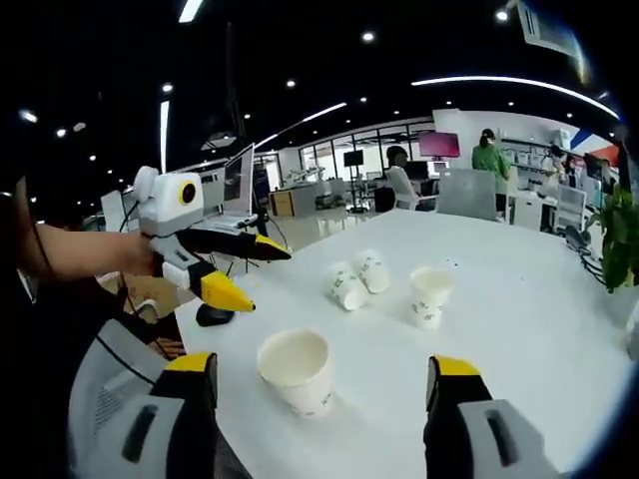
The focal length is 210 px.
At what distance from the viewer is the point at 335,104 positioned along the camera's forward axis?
345.1 cm

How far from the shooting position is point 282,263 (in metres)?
0.662

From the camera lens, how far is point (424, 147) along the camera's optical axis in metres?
2.361

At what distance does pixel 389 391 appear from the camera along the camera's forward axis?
0.217 meters

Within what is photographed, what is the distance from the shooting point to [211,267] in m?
0.170

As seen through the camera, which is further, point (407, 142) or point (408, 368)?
point (407, 142)

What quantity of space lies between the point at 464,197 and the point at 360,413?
1.532 meters

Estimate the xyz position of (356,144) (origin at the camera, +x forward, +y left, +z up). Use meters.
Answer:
(5.190, -0.997, 3.091)

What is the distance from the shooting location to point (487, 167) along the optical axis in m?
1.521

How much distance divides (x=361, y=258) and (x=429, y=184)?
12.334ft

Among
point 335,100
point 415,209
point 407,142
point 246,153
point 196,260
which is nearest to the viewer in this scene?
point 196,260

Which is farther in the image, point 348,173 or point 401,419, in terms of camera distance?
point 348,173

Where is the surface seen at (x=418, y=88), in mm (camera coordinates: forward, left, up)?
(2787, -1910, 3270)

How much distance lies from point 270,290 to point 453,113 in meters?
5.262

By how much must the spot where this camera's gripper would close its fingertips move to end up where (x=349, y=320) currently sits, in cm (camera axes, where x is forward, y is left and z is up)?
(23.9, -4.1, -6.3)

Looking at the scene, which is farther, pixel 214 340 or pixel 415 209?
pixel 415 209

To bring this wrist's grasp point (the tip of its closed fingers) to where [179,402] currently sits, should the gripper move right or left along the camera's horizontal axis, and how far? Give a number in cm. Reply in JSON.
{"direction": "left", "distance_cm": 6.4}

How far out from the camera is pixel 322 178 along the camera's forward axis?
5.308 meters

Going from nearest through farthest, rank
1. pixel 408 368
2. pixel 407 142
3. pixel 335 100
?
pixel 408 368, pixel 335 100, pixel 407 142

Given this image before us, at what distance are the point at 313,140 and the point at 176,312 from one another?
6.016m

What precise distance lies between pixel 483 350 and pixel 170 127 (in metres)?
4.859

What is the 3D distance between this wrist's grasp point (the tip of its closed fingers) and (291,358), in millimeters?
90

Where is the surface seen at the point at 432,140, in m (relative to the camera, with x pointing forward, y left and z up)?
(2.277, -1.539, 1.590)

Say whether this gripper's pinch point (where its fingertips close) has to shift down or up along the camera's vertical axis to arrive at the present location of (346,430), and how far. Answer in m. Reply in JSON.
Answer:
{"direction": "down", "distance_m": 0.143}

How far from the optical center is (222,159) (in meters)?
5.089

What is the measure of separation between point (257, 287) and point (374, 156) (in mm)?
5519

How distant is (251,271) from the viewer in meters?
0.638
